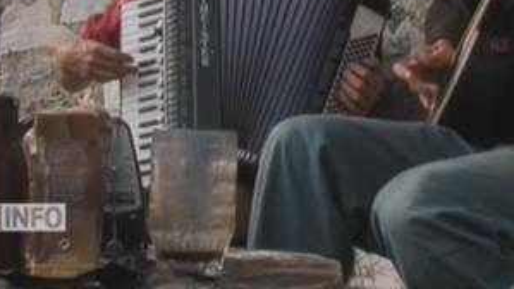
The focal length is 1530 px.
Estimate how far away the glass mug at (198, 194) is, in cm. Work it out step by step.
Edges: (198, 129), (188, 274)
Physical span ~ 20.3 cm
Span in the image = sqrt((198 - 188)**2 + (274 - 129)**2) = 145 px
Depth = focal length * physical span / span in the image = 1530 * 20.3 / 145 = 214.2 cm
